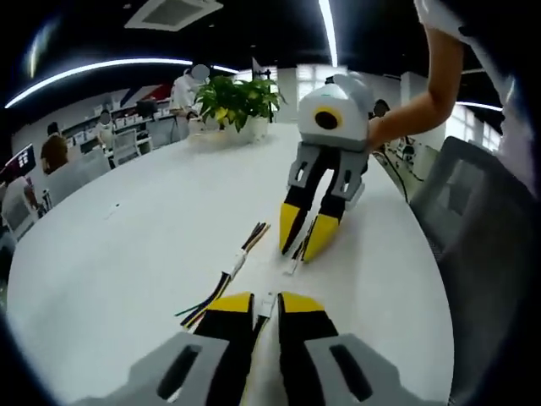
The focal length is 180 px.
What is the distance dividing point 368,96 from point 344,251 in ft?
0.586

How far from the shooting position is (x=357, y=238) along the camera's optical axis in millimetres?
209

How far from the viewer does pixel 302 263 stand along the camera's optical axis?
18.2 cm

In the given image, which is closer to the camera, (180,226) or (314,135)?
(314,135)

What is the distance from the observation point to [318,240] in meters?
0.162

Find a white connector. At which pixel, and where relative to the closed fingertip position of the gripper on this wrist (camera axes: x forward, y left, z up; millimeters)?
[265, 305], offset (13, 0, -33)

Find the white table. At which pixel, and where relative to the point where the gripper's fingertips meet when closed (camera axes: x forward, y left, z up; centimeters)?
[128, 245], offset (7.4, 20.7, -0.4)

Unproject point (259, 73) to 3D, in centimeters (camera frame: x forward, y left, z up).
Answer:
(165.6, 10.9, 160.8)

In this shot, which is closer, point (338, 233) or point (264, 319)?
point (264, 319)

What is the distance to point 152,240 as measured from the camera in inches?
8.37

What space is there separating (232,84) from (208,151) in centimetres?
29.5

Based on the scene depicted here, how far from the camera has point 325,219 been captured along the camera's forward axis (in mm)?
164

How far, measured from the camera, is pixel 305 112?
0.160 meters

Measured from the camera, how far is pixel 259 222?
0.798 ft

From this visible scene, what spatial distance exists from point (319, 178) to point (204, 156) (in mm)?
505

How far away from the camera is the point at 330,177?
1.280 ft

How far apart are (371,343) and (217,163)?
53.3 centimetres

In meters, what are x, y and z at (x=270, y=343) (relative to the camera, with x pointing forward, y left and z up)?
(0.108, -0.001, -0.103)

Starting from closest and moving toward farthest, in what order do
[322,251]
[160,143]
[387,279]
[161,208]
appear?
1. [387,279]
2. [322,251]
3. [161,208]
4. [160,143]
